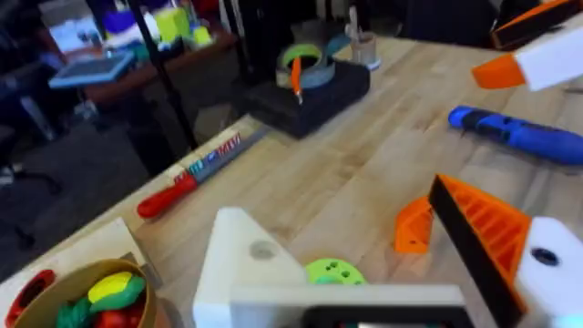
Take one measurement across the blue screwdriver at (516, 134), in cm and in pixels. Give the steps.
True size ≈ 4.4 cm
Edges: (513, 147), (520, 120)
Size in pixels = √((520 - 513)² + (147 - 120)²) = 28 px
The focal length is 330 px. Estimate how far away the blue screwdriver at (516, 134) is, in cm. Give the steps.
Depth = focal length · true size / size in pixels = 330 · 4.4 / 28 = 51.9 cm
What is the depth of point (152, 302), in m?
0.328
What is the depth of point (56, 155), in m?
2.433
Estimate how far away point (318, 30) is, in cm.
216.6
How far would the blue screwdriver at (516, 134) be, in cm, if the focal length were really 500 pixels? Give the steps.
Depth = focal length · true size / size in pixels = 500 · 4.4 / 28 = 78.6 cm
